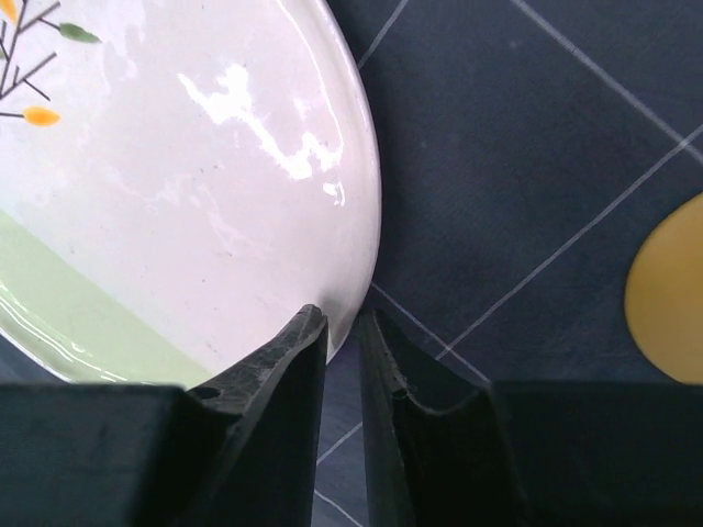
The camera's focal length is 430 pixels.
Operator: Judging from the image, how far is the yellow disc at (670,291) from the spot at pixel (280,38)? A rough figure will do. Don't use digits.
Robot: Fourteen centimetres
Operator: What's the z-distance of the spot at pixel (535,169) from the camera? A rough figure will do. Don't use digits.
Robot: Thirteen centimetres
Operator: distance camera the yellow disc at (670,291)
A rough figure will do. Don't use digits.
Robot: Thirteen centimetres
